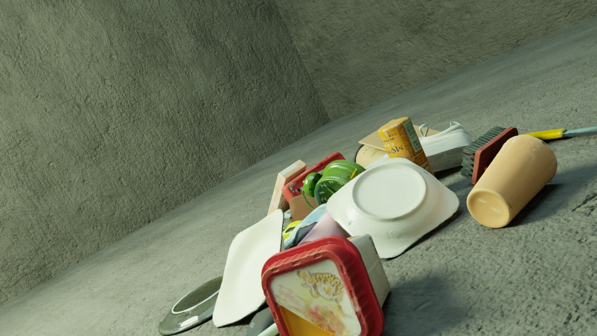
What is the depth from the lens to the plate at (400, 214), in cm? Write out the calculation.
Edges: (351, 236), (433, 175)
Physical span parallel to the image plane ~ 15.1 cm
Apparent span = sqrt((433 - 351)**2 + (236 - 175)**2) = 102 px
Focal length ~ 490 px
Depth = focal length * physical span / apparent span = 490 * 15.1 / 102 = 72.5 cm
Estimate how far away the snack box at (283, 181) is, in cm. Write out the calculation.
Edges: (295, 161), (270, 214)
Physical span parallel to the image plane ~ 14.4 cm
Apparent span = sqrt((295 - 270)**2 + (214 - 161)**2) = 59 px
Depth = focal length * physical span / apparent span = 490 * 14.4 / 59 = 119.6 cm
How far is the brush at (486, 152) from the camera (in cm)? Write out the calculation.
Edges: (510, 126), (465, 177)
Physical span parallel to the image plane ~ 11.2 cm
Apparent span = sqrt((510 - 465)**2 + (177 - 126)**2) = 68 px
Depth = focal length * physical span / apparent span = 490 * 11.2 / 68 = 80.7 cm
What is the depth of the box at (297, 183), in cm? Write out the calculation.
Edges: (285, 200), (343, 155)
Physical span parallel to the image plane ~ 18.0 cm
Apparent span = sqrt((343 - 285)**2 + (200 - 155)**2) = 73 px
Depth = focal length * physical span / apparent span = 490 * 18.0 / 73 = 120.8 cm
